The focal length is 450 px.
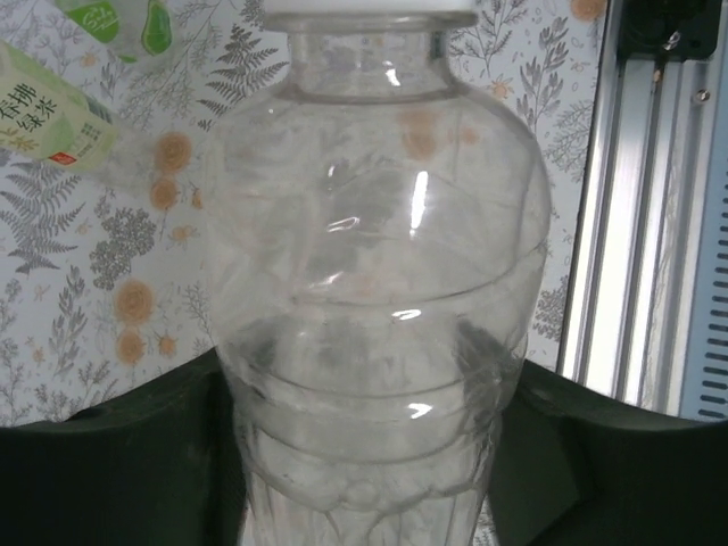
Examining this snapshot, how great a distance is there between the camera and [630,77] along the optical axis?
367mm

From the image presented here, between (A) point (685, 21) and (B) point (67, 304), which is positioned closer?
(A) point (685, 21)

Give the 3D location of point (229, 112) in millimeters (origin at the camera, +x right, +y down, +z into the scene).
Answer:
(-123, -153, 419)

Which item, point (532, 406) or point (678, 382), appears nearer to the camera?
point (532, 406)

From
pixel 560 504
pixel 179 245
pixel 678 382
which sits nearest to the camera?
pixel 560 504

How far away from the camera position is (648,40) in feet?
1.176

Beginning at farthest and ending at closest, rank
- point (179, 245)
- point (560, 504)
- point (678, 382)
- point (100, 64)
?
point (100, 64)
point (179, 245)
point (678, 382)
point (560, 504)

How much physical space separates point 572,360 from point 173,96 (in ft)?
1.422

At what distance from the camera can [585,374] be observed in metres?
0.353

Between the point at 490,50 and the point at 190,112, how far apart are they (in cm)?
28.3

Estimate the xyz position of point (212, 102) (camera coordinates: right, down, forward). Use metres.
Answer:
(-0.141, -0.163, 0.423)

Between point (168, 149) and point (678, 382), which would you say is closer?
point (678, 382)

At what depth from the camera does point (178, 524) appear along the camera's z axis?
0.071 metres

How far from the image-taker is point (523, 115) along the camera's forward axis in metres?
0.377

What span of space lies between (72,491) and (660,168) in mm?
428

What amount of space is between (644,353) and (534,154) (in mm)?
184

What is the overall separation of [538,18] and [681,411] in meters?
0.343

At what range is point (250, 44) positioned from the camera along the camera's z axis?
16.63 inches

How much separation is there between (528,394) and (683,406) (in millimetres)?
349

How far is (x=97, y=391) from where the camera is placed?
415mm

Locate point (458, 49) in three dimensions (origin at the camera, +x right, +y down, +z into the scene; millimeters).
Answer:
(88, -198, 391)

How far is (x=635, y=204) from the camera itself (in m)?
0.358

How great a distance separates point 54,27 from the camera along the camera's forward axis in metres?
0.459
